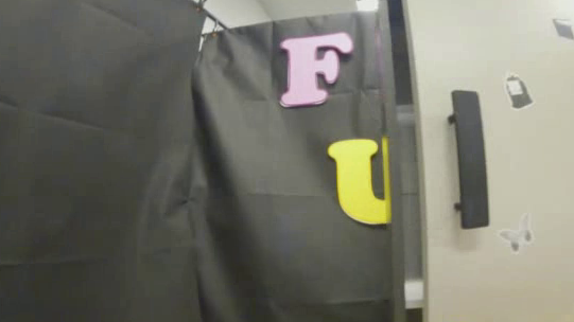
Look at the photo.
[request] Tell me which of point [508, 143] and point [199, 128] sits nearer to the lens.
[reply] Point [508, 143]
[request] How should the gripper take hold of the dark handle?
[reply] Grip around the bar, then pull gently.
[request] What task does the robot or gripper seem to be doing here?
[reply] It may be opening or closing a cabinet door, though no contact with it is visible.
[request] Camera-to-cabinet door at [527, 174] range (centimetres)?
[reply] 30.1 centimetres
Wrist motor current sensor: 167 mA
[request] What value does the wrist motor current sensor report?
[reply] 167 mA
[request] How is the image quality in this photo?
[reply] The picture is a little soft and grainy, but the main shapes are still easy to make out.
